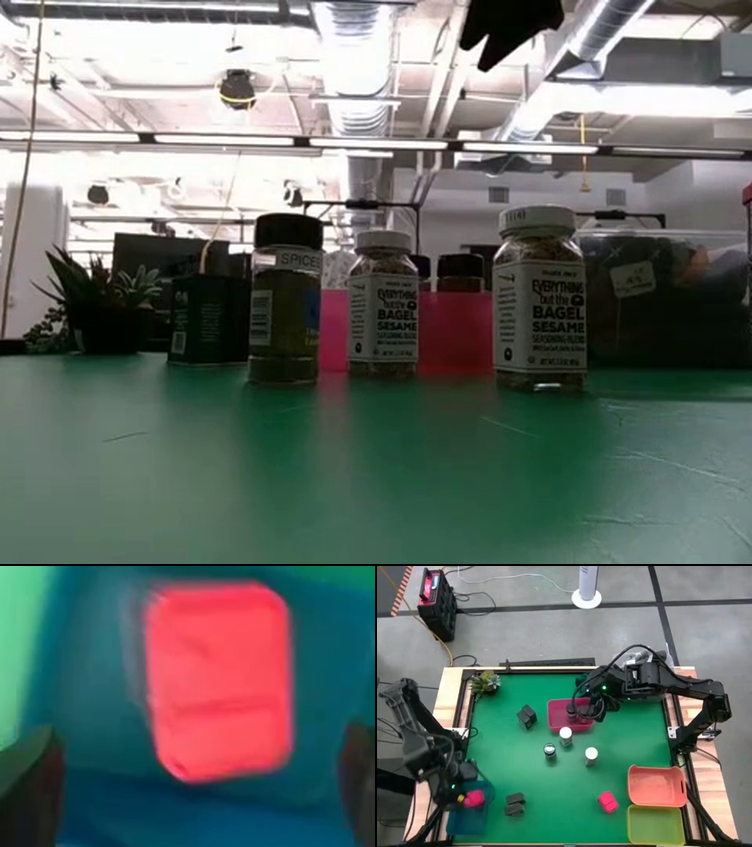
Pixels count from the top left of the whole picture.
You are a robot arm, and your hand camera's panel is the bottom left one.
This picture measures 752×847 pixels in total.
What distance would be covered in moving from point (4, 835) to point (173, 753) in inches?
4.62

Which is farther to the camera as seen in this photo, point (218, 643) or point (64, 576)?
point (64, 576)

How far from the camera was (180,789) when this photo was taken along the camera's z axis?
28.2cm

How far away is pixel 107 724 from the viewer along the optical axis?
26.8 centimetres

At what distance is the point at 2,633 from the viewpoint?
0.241 meters

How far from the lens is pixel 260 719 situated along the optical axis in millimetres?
192

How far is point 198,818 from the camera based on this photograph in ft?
0.856

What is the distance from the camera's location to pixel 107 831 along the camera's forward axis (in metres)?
0.227

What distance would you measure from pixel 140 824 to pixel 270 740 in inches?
3.09

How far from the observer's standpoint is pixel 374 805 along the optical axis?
0.094 meters

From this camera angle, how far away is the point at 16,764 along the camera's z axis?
0.271 ft

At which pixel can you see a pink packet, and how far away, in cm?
(218, 678), 18.3 cm

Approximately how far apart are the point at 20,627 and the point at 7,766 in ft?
0.573

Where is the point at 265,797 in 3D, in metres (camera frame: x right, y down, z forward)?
(0.041, 0.049, 0.294)

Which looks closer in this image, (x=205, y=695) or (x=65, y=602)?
(x=205, y=695)

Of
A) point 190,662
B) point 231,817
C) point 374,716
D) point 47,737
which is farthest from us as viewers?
point 374,716

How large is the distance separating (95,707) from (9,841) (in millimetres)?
192

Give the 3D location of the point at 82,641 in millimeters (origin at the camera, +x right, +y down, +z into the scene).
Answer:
(-52, -32, 251)
